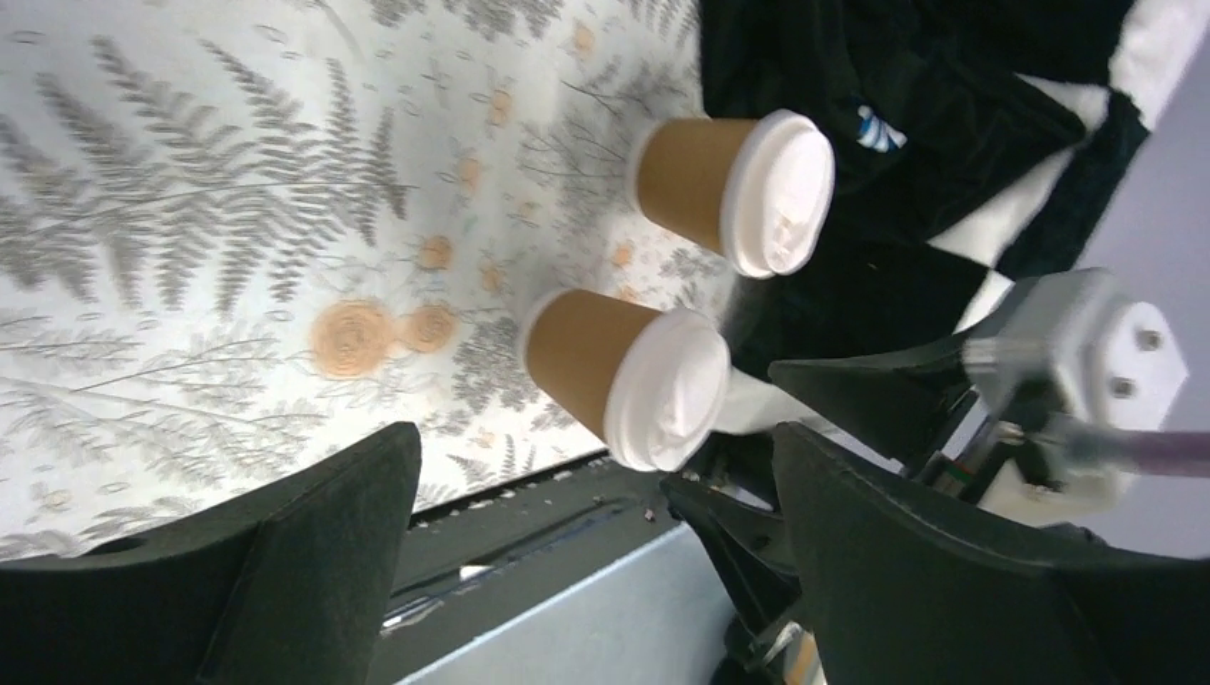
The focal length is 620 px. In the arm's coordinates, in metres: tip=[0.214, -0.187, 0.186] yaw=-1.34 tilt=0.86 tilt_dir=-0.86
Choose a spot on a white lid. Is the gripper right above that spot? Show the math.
White lid: pixel (669, 381)
Going straight down, the gripper lands at: (301, 247)
Error right in the image ≈ 0.127 m
Error up in the image ≈ -0.078 m
Image right, in the arm's axes = (cos(yaw), sin(yaw)) = (cos(-1.34), sin(-1.34)) = (0.229, -0.973)
Image up, in the arm's axes = (-sin(yaw), cos(yaw)) = (0.973, 0.229)
Move = error right · image right + error up · image up = 0.127 · (0.229, -0.973) + (-0.078) · (0.973, 0.229) = (-0.047, -0.141) m
Goal = tip + move = (0.214, -0.187) + (-0.047, -0.141) = (0.167, -0.328) m
Length of the move = √((-0.047)² + (-0.141)²) = 0.149 m
Lined up (within 0.02 m)? 0.149 ≥ 0.02, so no
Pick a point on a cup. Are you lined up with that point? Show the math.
Cup: pixel (728, 177)
Going straight down, the gripper lands at: (301, 247)
Error right in the image ≈ 0.184 m
Error up in the image ≈ 0.012 m
Image right, in the arm's axes = (cos(yaw), sin(yaw)) = (cos(-1.34), sin(-1.34)) = (0.229, -0.973)
Image up, in the arm's axes = (-sin(yaw), cos(yaw)) = (0.973, 0.229)
Move = error right · image right + error up · image up = 0.184 · (0.229, -0.973) + 0.012 · (0.973, 0.229) = (0.054, -0.176) m
Goal = tip + move = (0.214, -0.187) + (0.054, -0.176) = (0.268, -0.363) m
Length of the move = √(0.054² + (-0.176)²) = 0.184 m
Lined up (within 0.02 m)? 0.184 ≥ 0.02, so no
